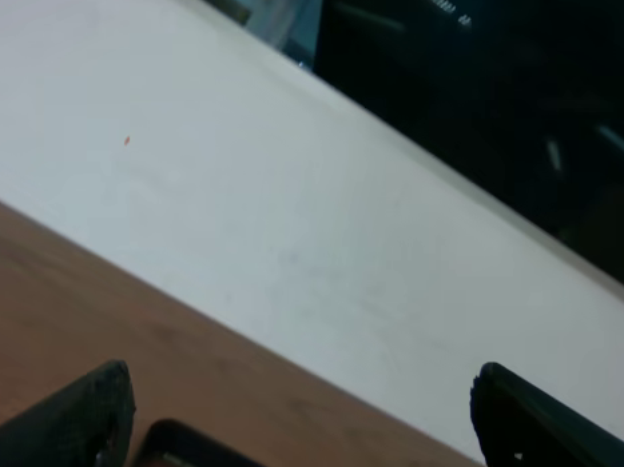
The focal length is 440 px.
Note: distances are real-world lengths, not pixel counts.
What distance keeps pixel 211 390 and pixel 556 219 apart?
2.017ft

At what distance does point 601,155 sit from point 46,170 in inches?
33.59

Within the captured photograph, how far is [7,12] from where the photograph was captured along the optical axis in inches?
20.78

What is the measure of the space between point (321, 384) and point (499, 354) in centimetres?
29.7

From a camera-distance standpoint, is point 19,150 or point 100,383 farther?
point 19,150

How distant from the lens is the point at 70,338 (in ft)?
1.44

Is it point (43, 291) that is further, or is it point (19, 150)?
point (19, 150)

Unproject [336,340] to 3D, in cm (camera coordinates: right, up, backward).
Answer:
(3.7, -16.7, -67.7)

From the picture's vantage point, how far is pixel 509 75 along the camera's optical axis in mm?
676

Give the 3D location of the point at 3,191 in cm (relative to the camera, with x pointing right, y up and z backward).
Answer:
(-42.2, 5.7, -58.0)

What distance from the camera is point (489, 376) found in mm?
90

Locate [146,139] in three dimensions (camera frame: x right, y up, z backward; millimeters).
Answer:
(-222, 126, -576)

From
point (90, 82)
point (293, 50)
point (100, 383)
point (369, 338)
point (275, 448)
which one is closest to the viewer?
point (100, 383)

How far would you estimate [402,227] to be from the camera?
637 millimetres

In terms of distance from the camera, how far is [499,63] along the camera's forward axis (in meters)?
0.67

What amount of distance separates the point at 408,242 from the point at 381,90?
0.23 meters

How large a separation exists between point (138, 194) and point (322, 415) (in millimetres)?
393

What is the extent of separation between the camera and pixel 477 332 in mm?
696

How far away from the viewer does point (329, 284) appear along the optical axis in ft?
2.14

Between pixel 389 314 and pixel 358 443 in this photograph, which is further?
pixel 389 314

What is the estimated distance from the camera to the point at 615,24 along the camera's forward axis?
67.4 cm

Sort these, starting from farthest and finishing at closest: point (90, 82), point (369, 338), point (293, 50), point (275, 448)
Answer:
1. point (369, 338)
2. point (293, 50)
3. point (90, 82)
4. point (275, 448)

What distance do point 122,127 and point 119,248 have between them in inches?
6.68
